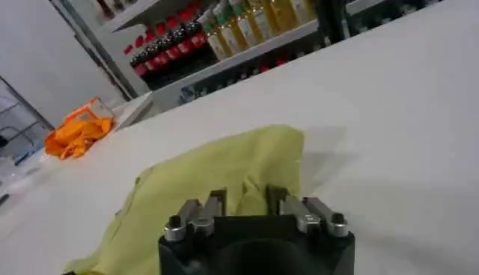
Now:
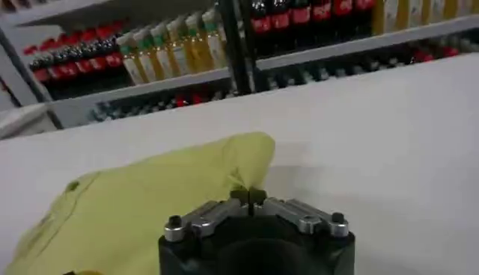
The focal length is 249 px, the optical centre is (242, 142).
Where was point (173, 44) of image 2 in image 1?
[252, 9]
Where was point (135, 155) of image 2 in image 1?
[274, 107]
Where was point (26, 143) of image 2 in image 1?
[158, 121]
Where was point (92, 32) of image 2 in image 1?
[174, 19]
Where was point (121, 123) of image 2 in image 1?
[239, 87]
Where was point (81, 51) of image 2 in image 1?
[168, 39]
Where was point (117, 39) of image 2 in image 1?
[198, 18]
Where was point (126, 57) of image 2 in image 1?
[209, 34]
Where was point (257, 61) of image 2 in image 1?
[348, 5]
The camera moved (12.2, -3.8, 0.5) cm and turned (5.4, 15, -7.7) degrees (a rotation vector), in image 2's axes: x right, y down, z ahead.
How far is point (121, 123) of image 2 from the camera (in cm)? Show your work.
Match in image 1: (239, 87)
Lens distortion: small
Without the rotation = (239, 87) rotated by (-5.4, -15, 7.7) degrees = (179, 105)
Disparity in x = 179 - 121 = 58 px
Pixels from centre = 179 - 242 = -63 px
Depth = (focal length * move right - pixels from centre * move ahead) / disparity = (249 * 12.2 - (-63) * 0.5) / 58 = (3037.8 - (-31.5)) / 58 = 3069.3 / 58 = 52.9 cm
